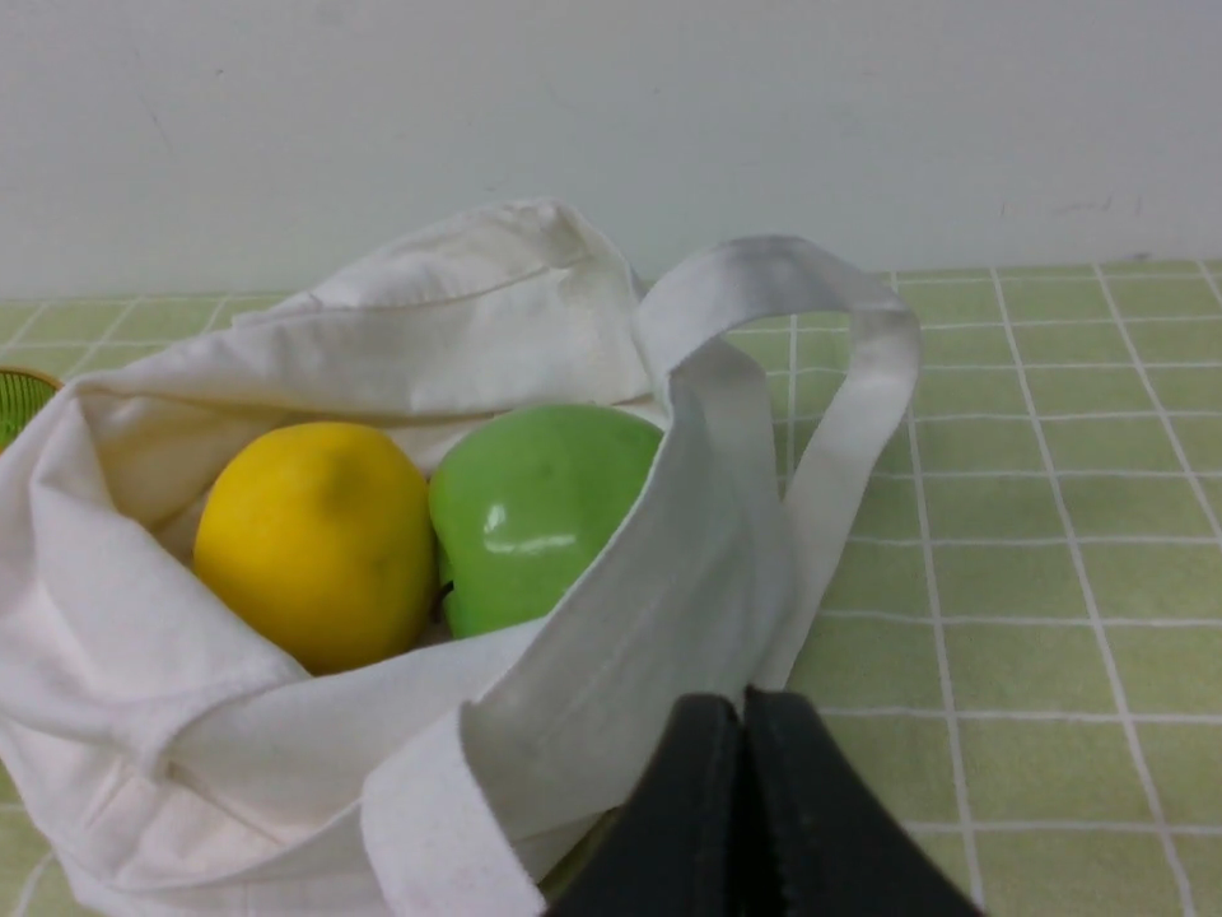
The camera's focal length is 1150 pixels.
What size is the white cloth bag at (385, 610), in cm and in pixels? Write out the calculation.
True size ≈ 26.6 cm
Edge pixels: (11, 772), (915, 383)
Apparent size = √((915 − 11)² + (772 − 383)²) = 984 px
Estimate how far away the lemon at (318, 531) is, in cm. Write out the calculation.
True size ≈ 6.7 cm
Edge pixels: (229, 463), (428, 615)
Apparent size = √((428 − 229)² + (615 − 463)²) = 250 px
Depth = focal length × true size / apparent size = 1150 × 6.7 / 250 = 30.8 cm
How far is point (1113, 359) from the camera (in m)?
0.500
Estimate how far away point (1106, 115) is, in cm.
53.7
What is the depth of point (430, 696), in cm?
24.5
